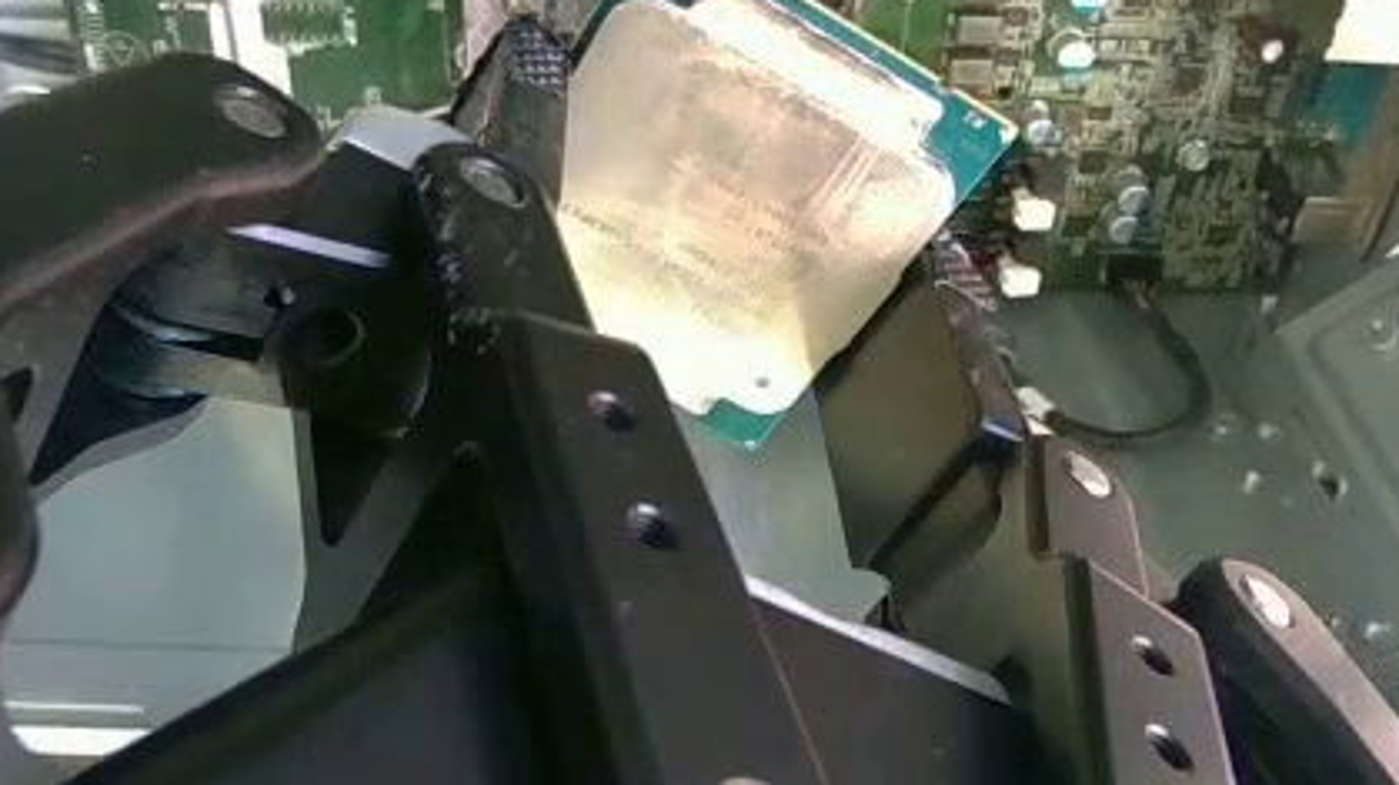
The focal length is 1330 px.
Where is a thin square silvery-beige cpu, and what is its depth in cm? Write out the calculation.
Pixel: (789, 195)
Edges: (569, 88), (890, 293)
Size in pixels = √((890 - 569)² + (293 - 88)²) = 381 px
Actual size ≈ 4.0 cm
Distance = focal length × actual size / size in pixels = 1330 × 4.0 / 381 = 14.0 cm
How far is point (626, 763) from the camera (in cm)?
6.4
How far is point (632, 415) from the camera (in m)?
0.087
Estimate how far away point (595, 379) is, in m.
0.089
